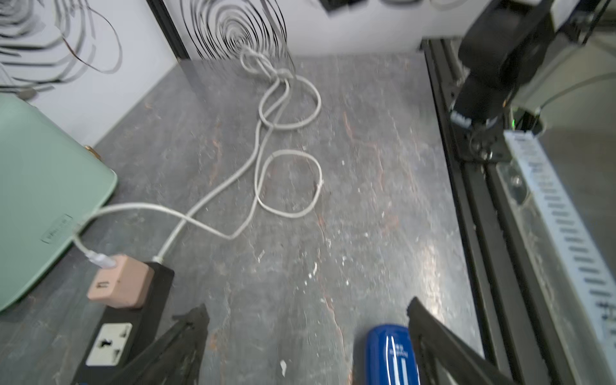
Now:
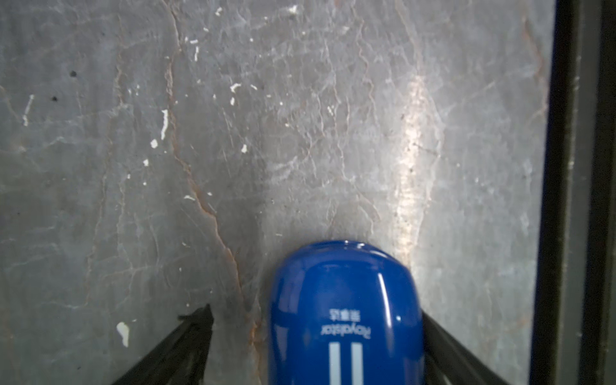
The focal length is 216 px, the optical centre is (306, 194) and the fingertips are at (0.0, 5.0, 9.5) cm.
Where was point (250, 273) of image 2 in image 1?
[348, 341]
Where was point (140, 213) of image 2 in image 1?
[300, 305]
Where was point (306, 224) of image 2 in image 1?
[374, 319]
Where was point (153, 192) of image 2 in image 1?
[307, 296]
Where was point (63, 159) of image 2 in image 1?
[271, 277]
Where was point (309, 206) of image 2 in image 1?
[375, 311]
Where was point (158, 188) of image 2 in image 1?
[309, 295]
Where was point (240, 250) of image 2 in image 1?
[344, 328]
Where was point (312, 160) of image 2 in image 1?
[376, 291]
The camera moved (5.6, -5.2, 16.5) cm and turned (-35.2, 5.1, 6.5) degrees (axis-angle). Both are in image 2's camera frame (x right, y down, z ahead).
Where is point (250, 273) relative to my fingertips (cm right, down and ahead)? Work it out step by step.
Same point in image 1: (348, 341)
Lens distortion: small, but non-square pixels can throw off triangulation
Depth ≈ 10.2 cm
Right of the camera ≈ -2.6 cm
Down from the camera ≈ 3.5 cm
Offset = (right, down, depth) - fingertips = (-2.6, 3.5, 10.2) - (0.0, 5.0, 9.5) = (-2.6, -1.5, 0.7) cm
Between the fingers? maybe
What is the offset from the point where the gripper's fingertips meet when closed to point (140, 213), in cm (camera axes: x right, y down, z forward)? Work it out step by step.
Same point in image 1: (300, 305)
Lens distortion: small
With the camera's turn undone = (300, 305) rotated by (35.2, -5.1, -6.5) degrees = (286, 165)
Disparity in x = 286 - 140 = 146 px
Pixels from centre = 286 - 306 = -20 px
Depth = (focal length * move right - pixels from centre * move ahead) / disparity = (216 * 5.6 - (-20) * 16.5) / 146 = (1209.6 - (-330)) / 146 = 1539.6 / 146 = 10.5 cm
Right of the camera = (x - centre x) * depth / focal length = (140 - 306) * 10.5 / 216 = -8.1 cm
Down from the camera = (y - centre y) * depth / focal length = (213 - 194) * 10.5 / 216 = 0.9 cm
Offset = (right, down, depth) - fingertips = (-8.1, 0.9, 10.5) - (0.0, 5.0, 9.5) = (-8.1, -4.1, 1.0) cm
Between the fingers? no
